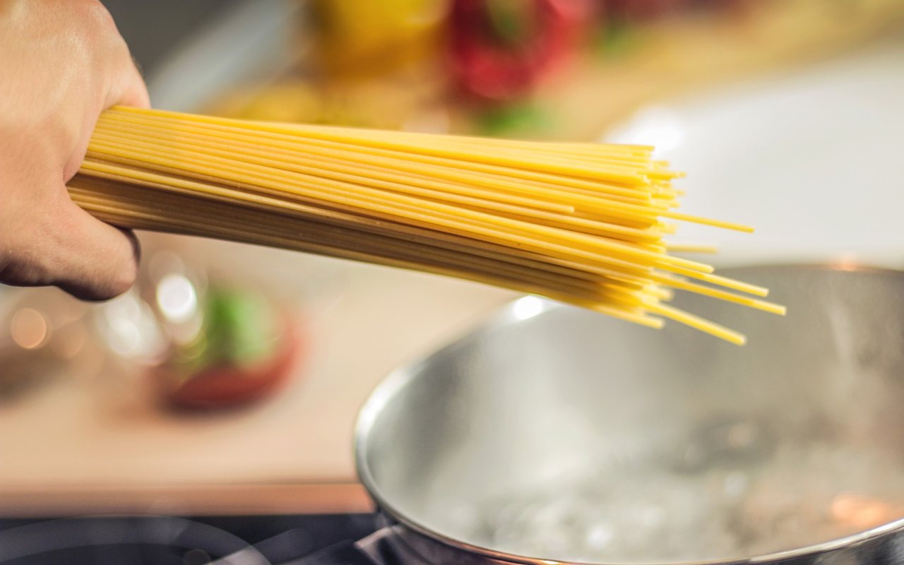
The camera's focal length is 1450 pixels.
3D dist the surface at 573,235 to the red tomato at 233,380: 13.6 inches
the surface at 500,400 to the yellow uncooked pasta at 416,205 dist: 5.5 inches
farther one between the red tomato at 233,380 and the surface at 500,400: the red tomato at 233,380
